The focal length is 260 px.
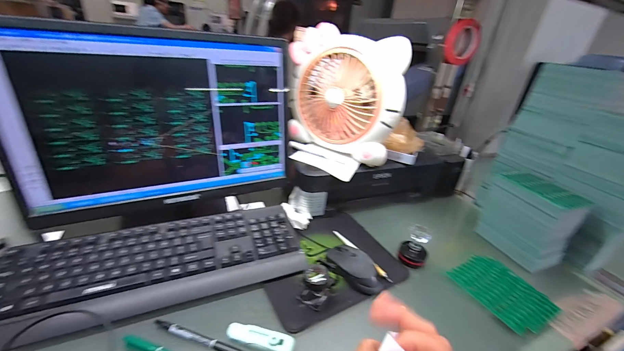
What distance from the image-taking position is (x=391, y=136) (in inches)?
26.77

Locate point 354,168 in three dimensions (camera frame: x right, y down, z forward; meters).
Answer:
(0.093, -0.016, 0.568)

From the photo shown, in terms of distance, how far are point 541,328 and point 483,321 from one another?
3.21 inches

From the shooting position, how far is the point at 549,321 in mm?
422

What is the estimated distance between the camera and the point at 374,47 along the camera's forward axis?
51.4cm

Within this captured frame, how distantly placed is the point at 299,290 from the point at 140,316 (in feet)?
0.738

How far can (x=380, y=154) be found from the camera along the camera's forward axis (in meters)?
0.564

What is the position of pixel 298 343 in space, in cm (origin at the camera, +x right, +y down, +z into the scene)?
(-1.8, 22.9, 35.9)

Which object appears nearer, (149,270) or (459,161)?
(149,270)

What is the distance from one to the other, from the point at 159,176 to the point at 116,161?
0.421 meters

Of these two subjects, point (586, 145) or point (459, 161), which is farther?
point (459, 161)

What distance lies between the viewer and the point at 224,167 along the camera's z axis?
518 millimetres

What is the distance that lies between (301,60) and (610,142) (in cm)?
60.8

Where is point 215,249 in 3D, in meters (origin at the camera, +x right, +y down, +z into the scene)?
(-0.165, 0.126, 0.449)

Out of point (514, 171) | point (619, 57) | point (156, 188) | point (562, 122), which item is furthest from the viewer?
point (619, 57)

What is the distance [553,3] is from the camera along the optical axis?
144.7 cm

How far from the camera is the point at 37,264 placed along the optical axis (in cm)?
38.7

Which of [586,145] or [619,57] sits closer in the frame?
[586,145]

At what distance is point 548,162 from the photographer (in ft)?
1.855

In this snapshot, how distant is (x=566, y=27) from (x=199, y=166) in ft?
6.626

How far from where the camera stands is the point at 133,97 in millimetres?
417

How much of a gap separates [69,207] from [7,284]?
0.393 ft

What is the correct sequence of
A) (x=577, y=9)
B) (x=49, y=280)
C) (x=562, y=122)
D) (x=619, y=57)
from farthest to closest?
1. (x=577, y=9)
2. (x=619, y=57)
3. (x=562, y=122)
4. (x=49, y=280)
